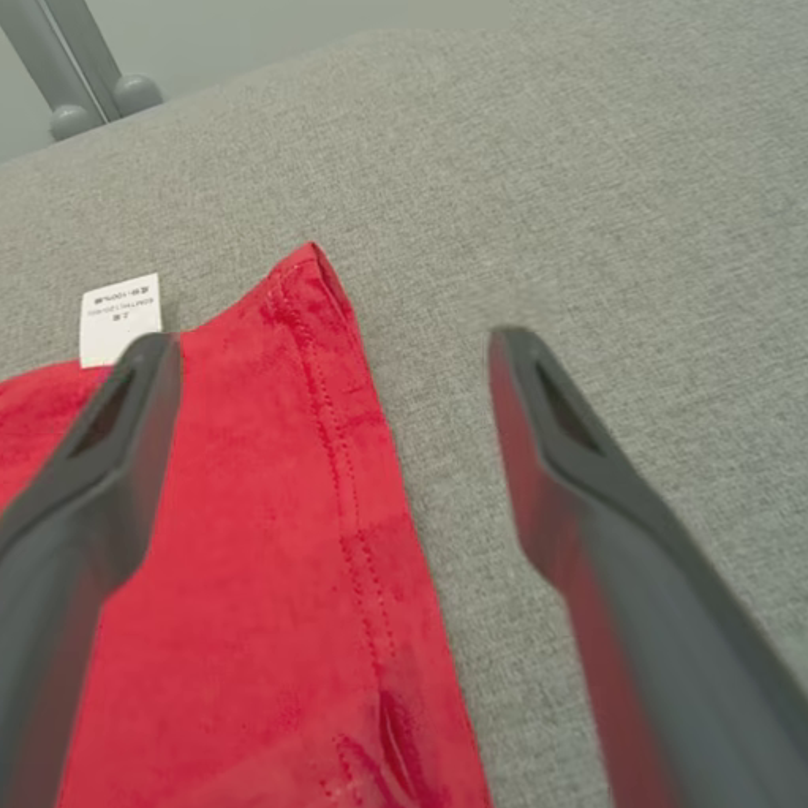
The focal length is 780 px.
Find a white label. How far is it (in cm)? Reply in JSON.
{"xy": [120, 307], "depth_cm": 25.6}
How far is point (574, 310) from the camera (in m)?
0.22
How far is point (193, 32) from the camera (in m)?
0.66
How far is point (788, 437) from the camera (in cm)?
18.1
